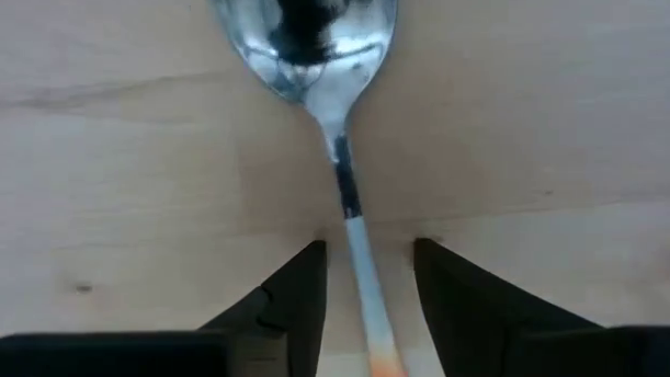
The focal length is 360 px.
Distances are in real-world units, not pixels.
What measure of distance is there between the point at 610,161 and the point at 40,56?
6.20 inches

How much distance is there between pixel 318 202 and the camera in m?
0.102

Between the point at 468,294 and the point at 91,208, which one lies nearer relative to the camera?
the point at 468,294

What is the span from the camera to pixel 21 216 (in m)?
0.099

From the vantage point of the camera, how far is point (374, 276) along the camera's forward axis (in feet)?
0.360

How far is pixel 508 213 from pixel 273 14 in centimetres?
8.5

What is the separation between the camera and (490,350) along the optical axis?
64 mm

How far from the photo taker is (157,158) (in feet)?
0.316

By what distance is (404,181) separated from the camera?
103 mm

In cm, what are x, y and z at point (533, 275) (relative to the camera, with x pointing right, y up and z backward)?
(6.3, -2.8, -11.2)

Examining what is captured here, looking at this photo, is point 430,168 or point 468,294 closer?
point 468,294

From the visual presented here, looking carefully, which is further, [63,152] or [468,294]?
[63,152]

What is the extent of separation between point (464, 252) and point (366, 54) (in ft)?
0.218

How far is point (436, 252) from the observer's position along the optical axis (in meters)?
0.094

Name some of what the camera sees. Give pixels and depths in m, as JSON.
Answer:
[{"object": "spoon", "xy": [328, 109], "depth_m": 0.094}]

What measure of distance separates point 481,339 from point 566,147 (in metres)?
0.065

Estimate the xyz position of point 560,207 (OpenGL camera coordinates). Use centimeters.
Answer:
(6.8, -0.6, -10.5)

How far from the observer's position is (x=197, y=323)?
4.41 inches
